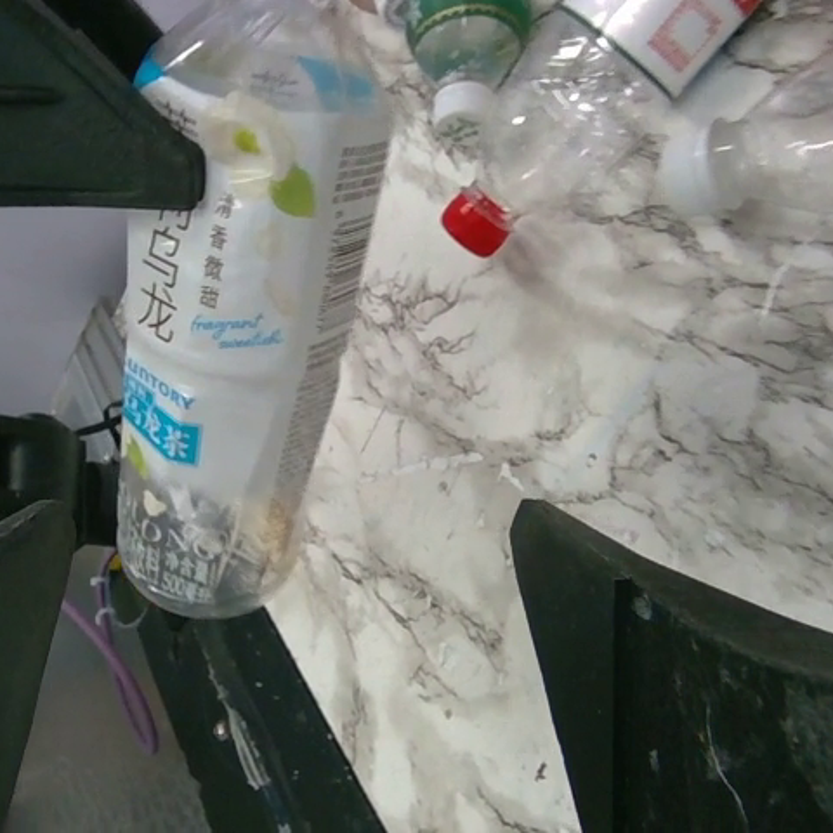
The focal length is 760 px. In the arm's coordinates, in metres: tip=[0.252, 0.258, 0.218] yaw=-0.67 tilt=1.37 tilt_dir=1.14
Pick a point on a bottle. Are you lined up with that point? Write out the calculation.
Bottle: at (242, 264)
Going straight down, the gripper lands at: (721, 602)
Gap right in the picture ≈ -0.013 m
Gap up in the picture ≈ 0.063 m
Picture right, in the arm's axes = (cos(yaw), sin(yaw)) = (cos(-0.67), sin(-0.67)) = (0.784, -0.621)
Picture up, in the arm's axes = (-sin(yaw), cos(yaw)) = (0.621, 0.784)
Move = gap right * picture right + gap up * picture up = -0.013 * (0.784, -0.621) + 0.063 * (0.621, 0.784) = (0.029, 0.057) m
New position = tip + move = (0.252, 0.258) + (0.029, 0.057) = (0.281, 0.315) m
Length of the move = sqrt(0.029^2 + 0.057^2) = 0.064 m
Lined up (within 0.02 m)? 0.064 >= 0.02, so no
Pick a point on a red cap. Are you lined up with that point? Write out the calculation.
Red cap: at (476, 221)
Going straight down, the gripper lands at: (721, 602)
Gap right in the picture ≈ -0.056 m
Gap up in the picture ≈ 0.177 m
Picture right, in the arm's axes = (cos(yaw), sin(yaw)) = (cos(-0.67), sin(-0.67)) = (0.784, -0.621)
Picture up, in the arm's axes = (-sin(yaw), cos(yaw)) = (0.621, 0.784)
Move = gap right * picture right + gap up * picture up = -0.056 * (0.784, -0.621) + 0.177 * (0.621, 0.784) = (0.066, 0.174) m
New position = tip + move = (0.252, 0.258) + (0.066, 0.174) = (0.318, 0.432) m
Length of the move = sqrt(0.066^2 + 0.174^2) = 0.186 m
Lined up (within 0.02 m)? 0.186 >= 0.02, so no
